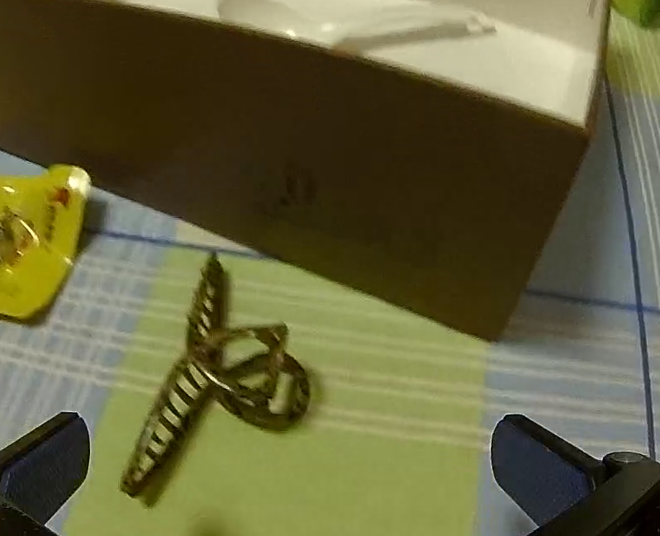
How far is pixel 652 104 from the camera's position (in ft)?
1.181

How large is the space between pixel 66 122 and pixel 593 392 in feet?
0.881

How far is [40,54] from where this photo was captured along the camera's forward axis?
0.234 metres

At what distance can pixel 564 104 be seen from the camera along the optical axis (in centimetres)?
34.9

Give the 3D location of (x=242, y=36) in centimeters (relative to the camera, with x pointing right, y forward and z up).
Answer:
(-2.7, 18.4, 7.3)

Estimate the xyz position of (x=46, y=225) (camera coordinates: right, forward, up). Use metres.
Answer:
(-0.138, 0.280, 0.021)

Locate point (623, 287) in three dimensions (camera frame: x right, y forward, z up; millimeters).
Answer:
(142, 276, -9)

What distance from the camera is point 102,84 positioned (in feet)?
0.766

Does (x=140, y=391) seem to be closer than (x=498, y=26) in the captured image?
Yes

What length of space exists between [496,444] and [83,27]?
0.202 m

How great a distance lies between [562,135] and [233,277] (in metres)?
0.162

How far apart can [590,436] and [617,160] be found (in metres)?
0.172

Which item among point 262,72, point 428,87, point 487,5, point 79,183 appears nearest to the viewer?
point 428,87

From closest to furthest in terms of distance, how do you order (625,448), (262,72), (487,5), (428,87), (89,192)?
(428,87)
(262,72)
(625,448)
(89,192)
(487,5)

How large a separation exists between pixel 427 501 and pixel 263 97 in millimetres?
156

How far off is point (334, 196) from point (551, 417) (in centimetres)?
12.5

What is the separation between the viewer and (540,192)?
0.598 ft

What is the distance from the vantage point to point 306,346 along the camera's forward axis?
0.837 feet

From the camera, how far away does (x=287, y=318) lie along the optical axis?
26.4 centimetres

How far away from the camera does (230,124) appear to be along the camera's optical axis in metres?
0.221

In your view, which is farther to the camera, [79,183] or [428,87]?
[79,183]

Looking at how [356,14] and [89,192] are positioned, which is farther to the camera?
[356,14]

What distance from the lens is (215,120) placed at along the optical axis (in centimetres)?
22.4
